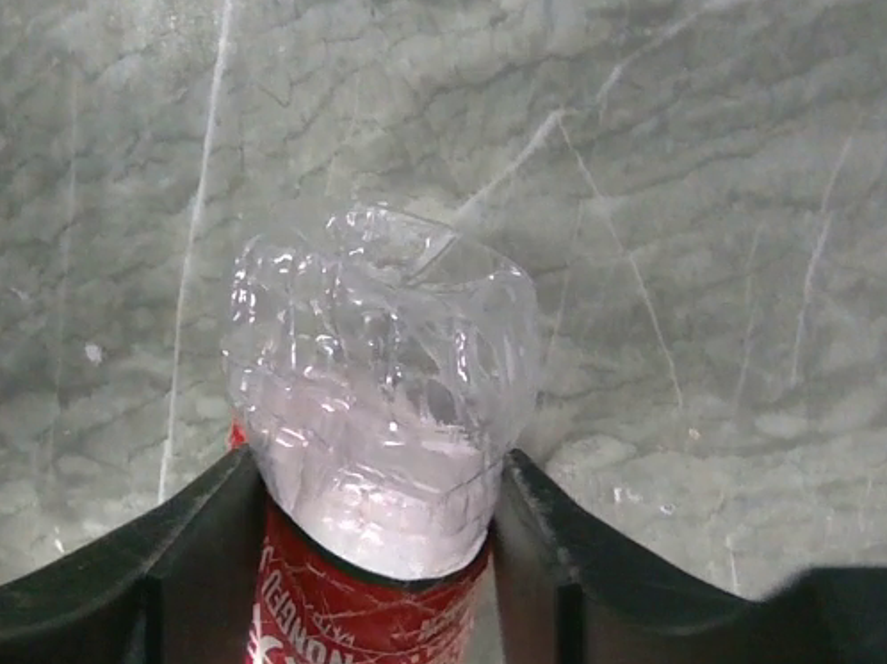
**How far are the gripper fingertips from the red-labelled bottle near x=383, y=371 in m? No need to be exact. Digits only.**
0.02

